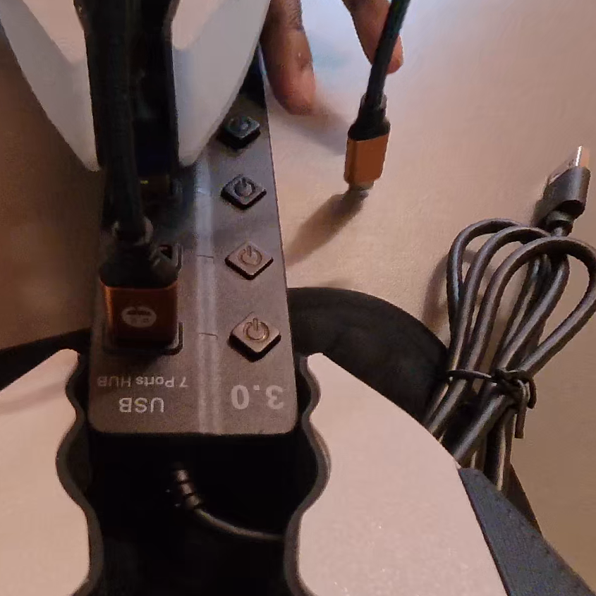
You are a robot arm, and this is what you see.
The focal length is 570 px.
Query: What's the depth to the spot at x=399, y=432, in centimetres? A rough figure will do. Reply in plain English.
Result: The camera sees the spot at x=399, y=432 at a depth of 10 centimetres.
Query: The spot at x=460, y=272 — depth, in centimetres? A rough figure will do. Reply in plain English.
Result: The spot at x=460, y=272 has a depth from the camera of 19 centimetres.
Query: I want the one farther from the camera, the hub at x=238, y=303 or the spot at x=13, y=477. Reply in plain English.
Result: Depth comparison of the hub at x=238, y=303 and the spot at x=13, y=477: the farther is the hub at x=238, y=303.
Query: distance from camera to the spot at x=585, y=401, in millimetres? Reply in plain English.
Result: The distance between the lens and the spot at x=585, y=401 is 188 millimetres.
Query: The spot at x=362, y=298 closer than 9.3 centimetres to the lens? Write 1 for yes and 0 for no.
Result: 0
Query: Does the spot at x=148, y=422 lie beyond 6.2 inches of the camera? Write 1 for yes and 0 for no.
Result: 0
